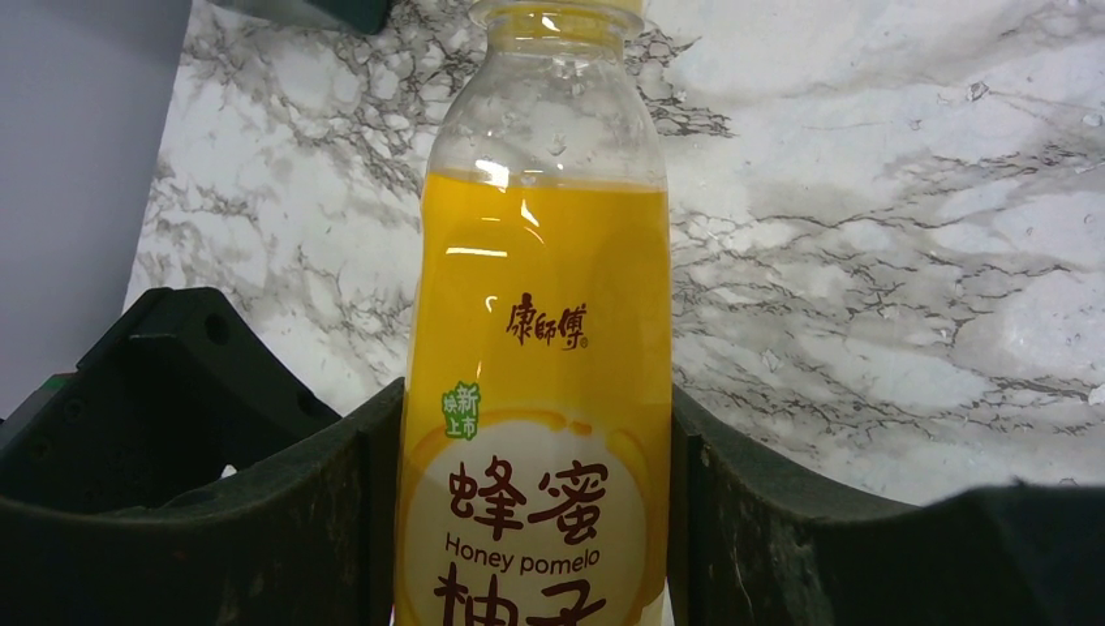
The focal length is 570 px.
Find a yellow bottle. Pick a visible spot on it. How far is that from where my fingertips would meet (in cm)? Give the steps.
Where the fingertips would meet: at (530, 386), depth ≈ 14.9 cm
Yellow bottle: at (530, 524), depth ≈ 9.5 cm
Forward = object depth - fingertip depth = 9.5 - 14.9 = -5.4 cm
Right of the fingertips ≈ 0.2 cm
Down from the fingertips ≈ 1.7 cm
Total distance = √(forward² + right² + down²) = √((-5.4)² + 0.2² + 1.7²) = 5.7 cm
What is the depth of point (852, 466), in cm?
25.9
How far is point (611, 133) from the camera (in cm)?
10.3
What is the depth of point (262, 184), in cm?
47.8
